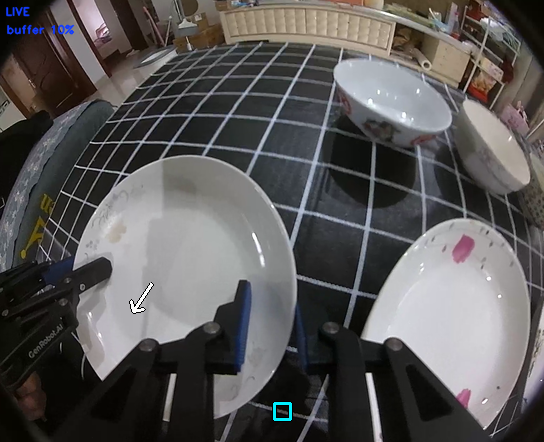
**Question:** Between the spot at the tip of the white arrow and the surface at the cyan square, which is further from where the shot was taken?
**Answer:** spot at the tip of the white arrow

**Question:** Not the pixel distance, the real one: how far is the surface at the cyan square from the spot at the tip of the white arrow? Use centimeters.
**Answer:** 12.9

